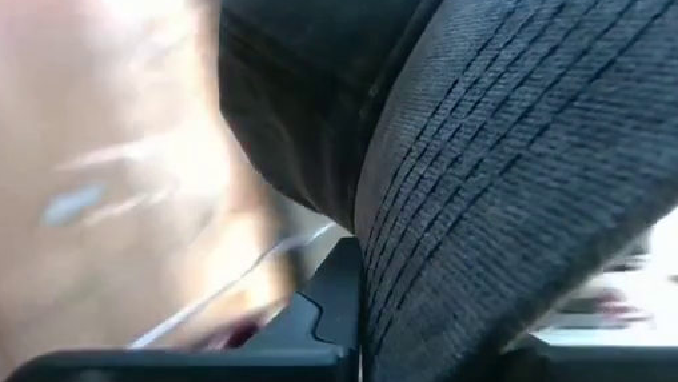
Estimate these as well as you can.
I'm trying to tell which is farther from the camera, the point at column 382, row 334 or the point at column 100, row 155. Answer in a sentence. That would be the point at column 100, row 155.
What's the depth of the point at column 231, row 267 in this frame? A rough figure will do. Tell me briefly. Estimated at 37 centimeters.
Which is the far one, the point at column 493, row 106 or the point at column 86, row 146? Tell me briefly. The point at column 86, row 146, by depth.
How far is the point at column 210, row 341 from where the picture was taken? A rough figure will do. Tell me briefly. Depth: 34 centimeters.
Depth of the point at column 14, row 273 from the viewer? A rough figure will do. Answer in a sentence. The point at column 14, row 273 sits about 22 centimeters away.
